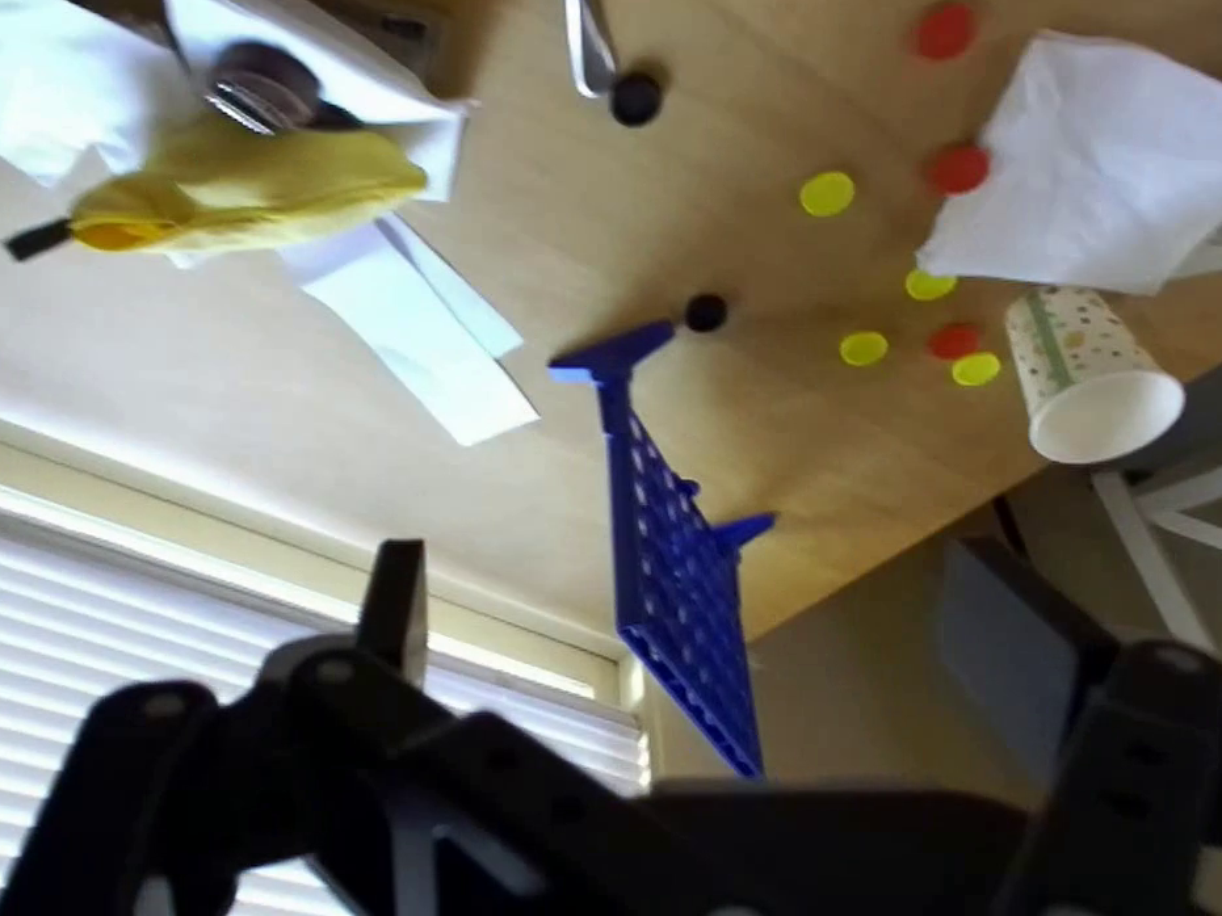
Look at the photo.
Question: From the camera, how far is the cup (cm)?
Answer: about 61.2 centimetres

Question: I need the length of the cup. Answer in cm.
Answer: about 11.7 centimetres

